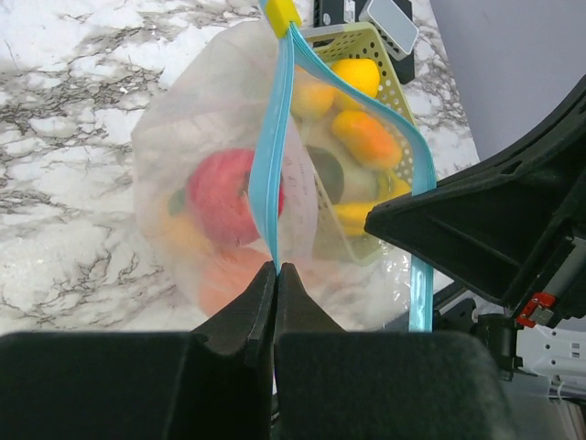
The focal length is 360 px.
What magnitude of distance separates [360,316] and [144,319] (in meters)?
0.300

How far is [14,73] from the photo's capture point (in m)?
0.354

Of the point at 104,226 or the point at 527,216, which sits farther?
the point at 104,226

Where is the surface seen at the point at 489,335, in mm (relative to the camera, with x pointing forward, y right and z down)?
(502, 273, 157)

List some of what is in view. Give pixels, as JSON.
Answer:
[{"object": "red fruit", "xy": [220, 197]}, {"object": "zipper", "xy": [272, 183]}]

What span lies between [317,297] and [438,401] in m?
0.476

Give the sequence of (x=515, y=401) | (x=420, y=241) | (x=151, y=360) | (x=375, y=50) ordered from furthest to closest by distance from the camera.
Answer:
1. (x=515, y=401)
2. (x=375, y=50)
3. (x=420, y=241)
4. (x=151, y=360)

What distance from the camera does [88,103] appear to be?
1.262 feet

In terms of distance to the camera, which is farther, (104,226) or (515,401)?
(515,401)

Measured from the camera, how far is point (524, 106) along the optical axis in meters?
0.682

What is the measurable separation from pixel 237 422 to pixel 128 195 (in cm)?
38.2

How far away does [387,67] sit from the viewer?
519 millimetres

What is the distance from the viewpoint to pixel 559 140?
0.135 metres

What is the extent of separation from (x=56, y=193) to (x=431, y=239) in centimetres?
35.8

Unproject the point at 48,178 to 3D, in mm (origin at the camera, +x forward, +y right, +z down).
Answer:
(357, -248, -46)

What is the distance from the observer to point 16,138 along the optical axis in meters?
0.348

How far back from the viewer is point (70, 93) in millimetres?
377

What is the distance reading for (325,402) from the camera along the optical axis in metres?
0.029
